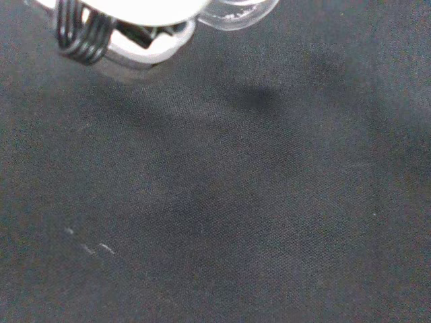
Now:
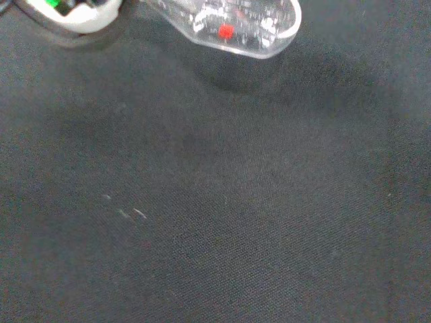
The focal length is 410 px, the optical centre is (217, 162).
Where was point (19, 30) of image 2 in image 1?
out of view
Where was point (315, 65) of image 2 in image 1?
[293, 73]
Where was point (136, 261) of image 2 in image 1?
[104, 303]
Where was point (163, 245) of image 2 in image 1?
[134, 284]
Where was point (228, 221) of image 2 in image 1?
[205, 251]
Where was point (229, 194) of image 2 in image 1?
[206, 221]
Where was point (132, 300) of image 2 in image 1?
out of view
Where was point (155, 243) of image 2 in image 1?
[125, 281]
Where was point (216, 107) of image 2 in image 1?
[188, 123]
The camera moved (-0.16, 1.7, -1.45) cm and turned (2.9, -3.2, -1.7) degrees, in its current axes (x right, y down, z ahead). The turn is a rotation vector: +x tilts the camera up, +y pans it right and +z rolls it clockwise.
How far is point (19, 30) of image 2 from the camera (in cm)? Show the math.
In image 1: out of view, so can't triangulate
Estimated depth: about 19.9 cm
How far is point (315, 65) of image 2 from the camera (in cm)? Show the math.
In image 1: (293, 73)
Lens distortion: small
Corrected for the turn = (293, 73) rotated by (-2.9, 3.2, 1.7) degrees = (318, 96)
Parallax in y = 96 - 65 = 31 px
Pixels from centre = 96 - 162 = -66 px
Depth = (focal length * move down - pixels from centre * move ahead) / parallax = (410 * 1.7 - (-66) * (-1.45)) / 31 = (697 - 95.7) / 31 = 601.3 / 31 = 19.4 cm
